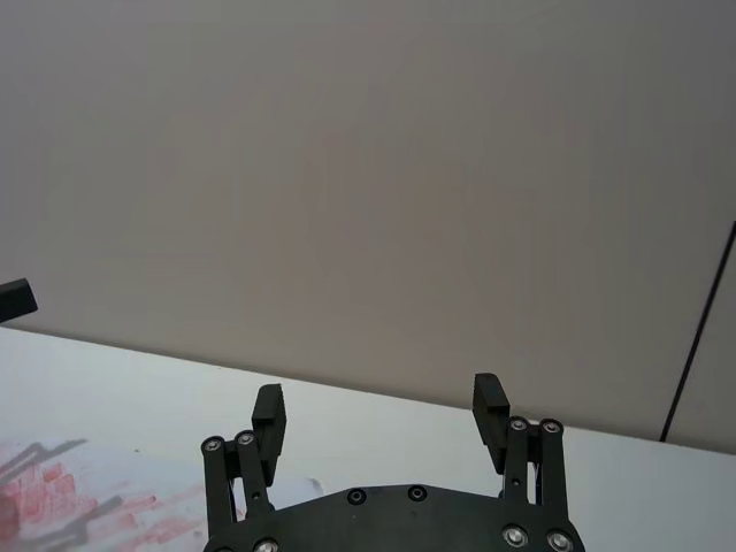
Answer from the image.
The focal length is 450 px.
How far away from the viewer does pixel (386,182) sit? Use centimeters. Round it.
Approximately 38 centimeters.
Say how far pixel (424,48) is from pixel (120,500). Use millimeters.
Approximately 401 millimeters.
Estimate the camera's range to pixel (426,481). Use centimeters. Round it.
Approximately 36 centimeters.
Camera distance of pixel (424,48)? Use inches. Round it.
Approximately 13 inches.
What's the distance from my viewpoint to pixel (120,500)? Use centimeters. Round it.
Approximately 32 centimeters.
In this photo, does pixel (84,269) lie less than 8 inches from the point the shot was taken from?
Nope.
